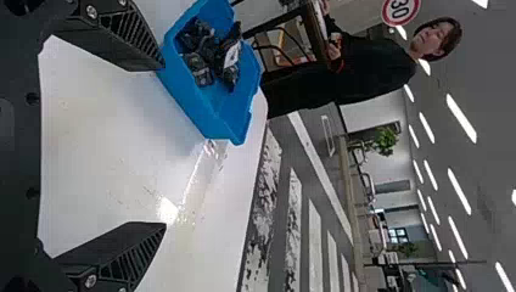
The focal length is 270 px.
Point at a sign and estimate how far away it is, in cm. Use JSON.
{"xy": [402, 13], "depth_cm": 316.8}
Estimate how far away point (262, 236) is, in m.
2.31
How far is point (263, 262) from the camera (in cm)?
221.5
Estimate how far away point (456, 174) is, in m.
5.74
